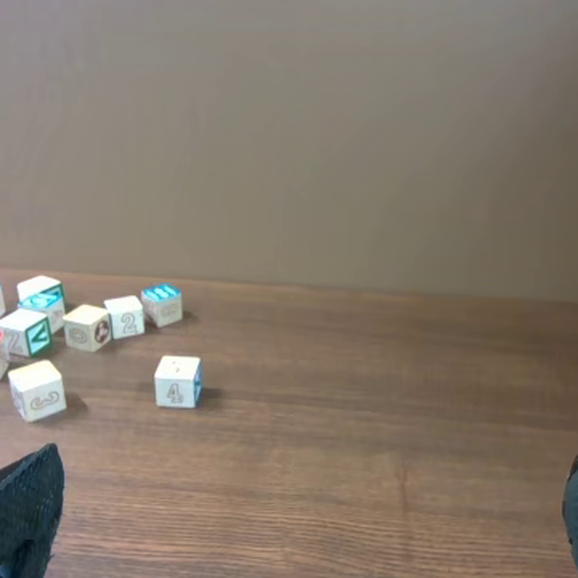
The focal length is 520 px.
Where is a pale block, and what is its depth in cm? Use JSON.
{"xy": [36, 379], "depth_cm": 38.3}
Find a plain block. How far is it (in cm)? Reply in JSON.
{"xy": [124, 307], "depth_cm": 49.7}
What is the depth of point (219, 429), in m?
0.391
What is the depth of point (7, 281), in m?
0.597
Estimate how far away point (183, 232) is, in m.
0.618
